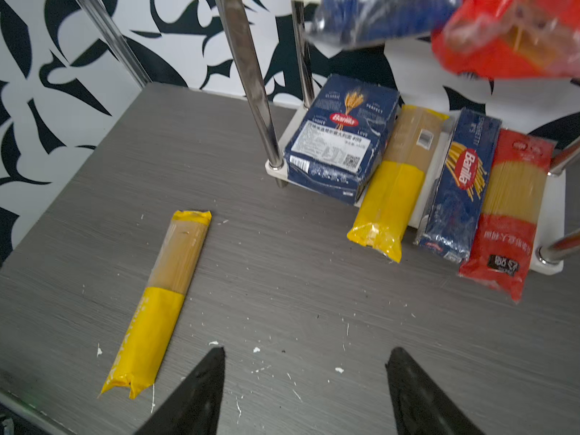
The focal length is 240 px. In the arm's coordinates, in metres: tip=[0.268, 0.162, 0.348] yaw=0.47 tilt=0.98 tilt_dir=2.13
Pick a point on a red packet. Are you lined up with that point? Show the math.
Red packet: pixel (503, 214)
Where the gripper would land, going straight down: (334, 364)
Gap right in the image ≈ 0.260 m
Gap up in the image ≈ 0.175 m
Image right, in the arm's axes = (cos(yaw), sin(yaw)) = (cos(0.47), sin(0.47)) = (0.892, 0.453)
Image up, in the arm's axes = (-sin(yaw), cos(yaw)) = (-0.453, 0.892)
Move = gap right × image right + gap up × image up = 0.260 × (0.892, 0.453) + 0.175 × (-0.453, 0.892) = (0.153, 0.274) m
Target = tip + move = (0.268, 0.162) + (0.153, 0.274) = (0.421, 0.436) m
Length of the move = √(0.153² + 0.274²) = 0.314 m
Lined up (within 0.02 m)? 0.314 ≥ 0.02, so no
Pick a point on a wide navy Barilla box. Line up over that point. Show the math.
Wide navy Barilla box: pixel (342, 147)
Where the gripper would land, going straight down: (334, 364)
Gap right in the image ≈ 0.034 m
Gap up in the image ≈ 0.288 m
Image right, in the arm's axes = (cos(yaw), sin(yaw)) = (cos(0.47), sin(0.47)) = (0.892, 0.453)
Image up, in the arm's axes = (-sin(yaw), cos(yaw)) = (-0.453, 0.892)
Move = gap right × image right + gap up × image up = 0.034 × (0.892, 0.453) + 0.288 × (-0.453, 0.892) = (-0.100, 0.272) m
Target = tip + move = (0.268, 0.162) + (-0.100, 0.272) = (0.168, 0.434) m
Length of the move = √((-0.100)² + 0.272²) = 0.290 m
Lined up to begin with (within 0.02 m)? 0.290 ≥ 0.02, so no
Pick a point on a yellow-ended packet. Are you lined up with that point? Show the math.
Yellow-ended packet: pixel (393, 189)
Where the gripper would land, going straight down: (334, 364)
Gap right in the image ≈ 0.111 m
Gap up in the image ≈ 0.231 m
Image right, in the arm's axes = (cos(yaw), sin(yaw)) = (cos(0.47), sin(0.47)) = (0.892, 0.453)
Image up, in the arm's axes = (-sin(yaw), cos(yaw)) = (-0.453, 0.892)
Move = gap right × image right + gap up × image up = 0.111 × (0.892, 0.453) + 0.231 × (-0.453, 0.892) = (-0.006, 0.256) m
Target = tip + move = (0.268, 0.162) + (-0.006, 0.256) = (0.262, 0.418) m
Length of the move = √((-0.006)² + 0.256²) = 0.256 m
Lined up (within 0.02 m)? 0.256 ≥ 0.02, so no
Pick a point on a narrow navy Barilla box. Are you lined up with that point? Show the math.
Narrow navy Barilla box: pixel (460, 183)
Where the gripper would land, going straight down: (334, 364)
Gap right in the image ≈ 0.209 m
Gap up in the image ≈ 0.225 m
Image right, in the arm's axes = (cos(yaw), sin(yaw)) = (cos(0.47), sin(0.47)) = (0.892, 0.453)
Image up, in the arm's axes = (-sin(yaw), cos(yaw)) = (-0.453, 0.892)
Move = gap right × image right + gap up × image up = 0.209 × (0.892, 0.453) + 0.225 × (-0.453, 0.892) = (0.085, 0.295) m
Target = tip + move = (0.268, 0.162) + (0.085, 0.295) = (0.353, 0.457) m
Length of the move = √(0.085² + 0.295²) = 0.307 m
Lined up (within 0.02 m)? 0.307 ≥ 0.02, so no
